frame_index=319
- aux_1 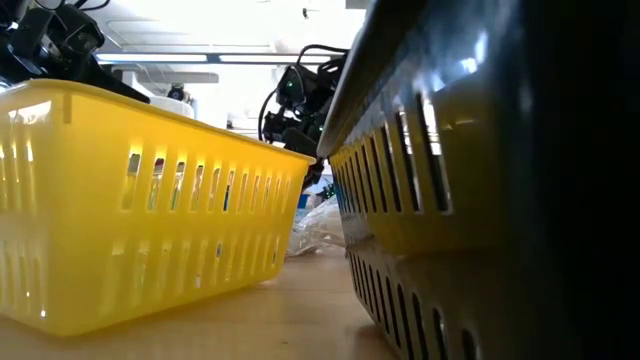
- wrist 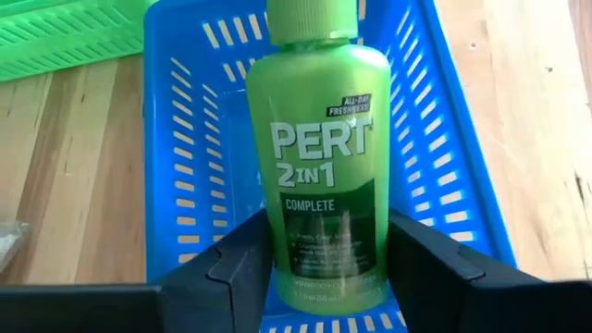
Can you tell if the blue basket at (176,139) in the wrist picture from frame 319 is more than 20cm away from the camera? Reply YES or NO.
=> NO
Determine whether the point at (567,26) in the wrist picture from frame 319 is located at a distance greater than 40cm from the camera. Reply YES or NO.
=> NO
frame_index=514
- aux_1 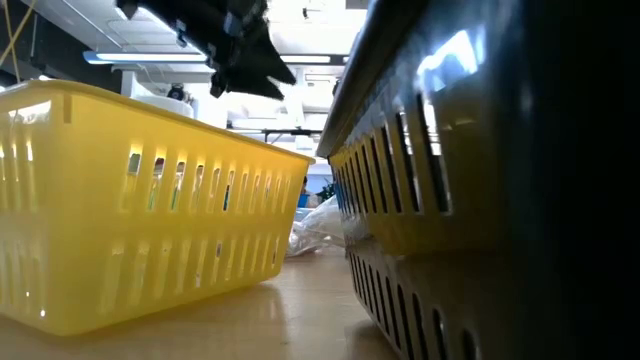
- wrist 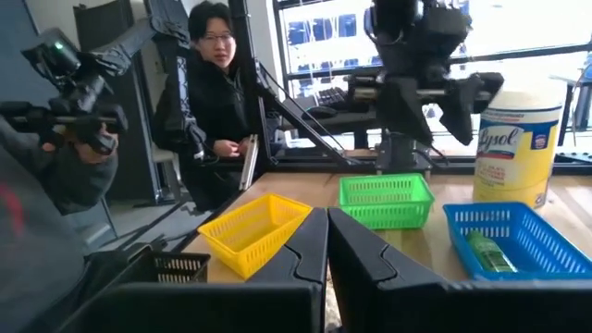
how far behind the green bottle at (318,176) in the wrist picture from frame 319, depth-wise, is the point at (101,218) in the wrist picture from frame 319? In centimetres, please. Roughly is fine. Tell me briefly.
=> The point at (101,218) in the wrist picture from frame 319 is farther by 9cm.
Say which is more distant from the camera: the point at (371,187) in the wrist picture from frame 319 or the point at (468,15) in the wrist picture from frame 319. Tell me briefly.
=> Farther: the point at (468,15) in the wrist picture from frame 319
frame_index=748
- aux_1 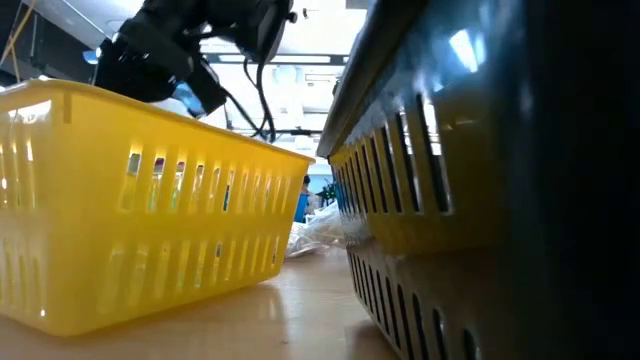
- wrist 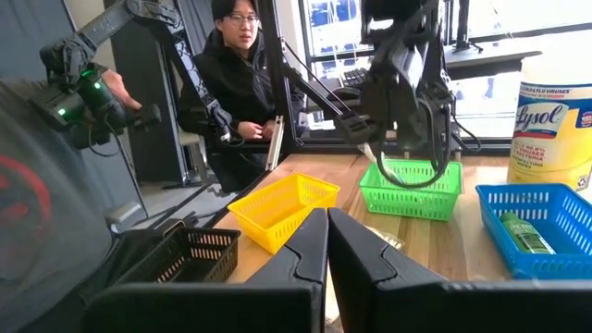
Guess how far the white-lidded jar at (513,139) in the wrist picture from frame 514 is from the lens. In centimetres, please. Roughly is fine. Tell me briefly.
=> Close to 45cm.
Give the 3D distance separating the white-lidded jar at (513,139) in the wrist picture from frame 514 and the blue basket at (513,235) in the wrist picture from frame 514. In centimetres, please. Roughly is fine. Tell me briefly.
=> Looks like 14cm.
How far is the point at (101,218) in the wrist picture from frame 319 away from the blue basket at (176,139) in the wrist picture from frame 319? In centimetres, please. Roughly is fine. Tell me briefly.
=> Roughly 8cm.
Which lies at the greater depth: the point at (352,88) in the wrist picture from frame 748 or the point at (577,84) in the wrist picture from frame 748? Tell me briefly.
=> The point at (352,88) in the wrist picture from frame 748 is further.
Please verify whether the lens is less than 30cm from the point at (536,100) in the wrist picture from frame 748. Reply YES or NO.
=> NO
